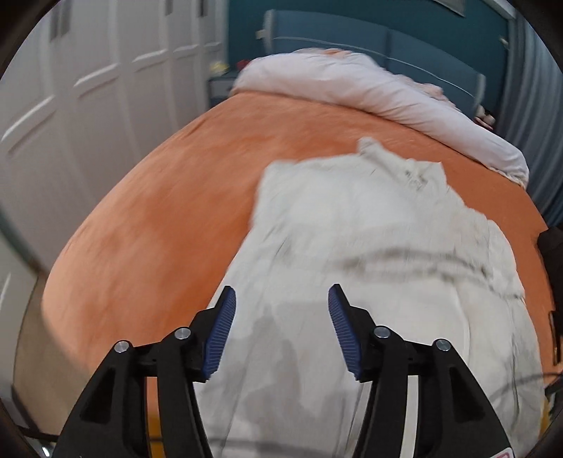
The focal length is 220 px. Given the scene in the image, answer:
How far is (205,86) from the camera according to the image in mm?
1459

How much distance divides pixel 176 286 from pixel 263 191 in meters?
0.188

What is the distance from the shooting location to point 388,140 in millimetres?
629

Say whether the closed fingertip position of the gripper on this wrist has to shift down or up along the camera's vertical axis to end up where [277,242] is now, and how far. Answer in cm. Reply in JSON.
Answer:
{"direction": "up", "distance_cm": 2.8}

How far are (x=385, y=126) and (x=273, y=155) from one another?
0.580 metres

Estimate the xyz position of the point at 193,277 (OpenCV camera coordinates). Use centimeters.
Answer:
(-11.0, 5.0, 24.8)

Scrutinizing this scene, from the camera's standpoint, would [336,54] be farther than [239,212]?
Yes

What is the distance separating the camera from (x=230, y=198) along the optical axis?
0.351 metres

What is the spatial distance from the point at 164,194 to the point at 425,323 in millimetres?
441

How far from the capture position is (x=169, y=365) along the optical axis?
0.055m

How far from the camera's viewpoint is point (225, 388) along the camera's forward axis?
0.153 meters

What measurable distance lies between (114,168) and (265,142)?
3.026 ft

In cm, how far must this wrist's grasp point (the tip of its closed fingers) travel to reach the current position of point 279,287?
8.4

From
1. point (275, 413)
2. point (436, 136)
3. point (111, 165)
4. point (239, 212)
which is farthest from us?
point (111, 165)

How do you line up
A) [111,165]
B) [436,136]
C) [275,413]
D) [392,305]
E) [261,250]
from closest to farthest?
[275,413]
[392,305]
[261,250]
[436,136]
[111,165]

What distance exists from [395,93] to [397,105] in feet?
0.197

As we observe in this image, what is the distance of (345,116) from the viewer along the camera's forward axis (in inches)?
29.52

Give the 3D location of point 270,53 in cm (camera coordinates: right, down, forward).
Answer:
(-9.3, -136.7, 120.1)

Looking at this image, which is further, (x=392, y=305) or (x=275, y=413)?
(x=392, y=305)

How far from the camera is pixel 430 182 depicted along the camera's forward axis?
41.9cm

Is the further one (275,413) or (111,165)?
(111,165)

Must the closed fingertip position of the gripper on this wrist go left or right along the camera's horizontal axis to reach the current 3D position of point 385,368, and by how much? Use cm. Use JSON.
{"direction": "right", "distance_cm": 3.3}

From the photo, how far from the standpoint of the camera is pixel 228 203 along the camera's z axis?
0.343 m

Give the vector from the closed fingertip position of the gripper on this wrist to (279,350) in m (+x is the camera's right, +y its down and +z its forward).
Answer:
(-0.003, 0.066, 0.044)

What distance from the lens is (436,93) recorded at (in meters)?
0.943

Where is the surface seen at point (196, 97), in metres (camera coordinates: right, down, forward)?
(-0.703, -1.129, 1.403)

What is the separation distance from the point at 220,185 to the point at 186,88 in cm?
146.7
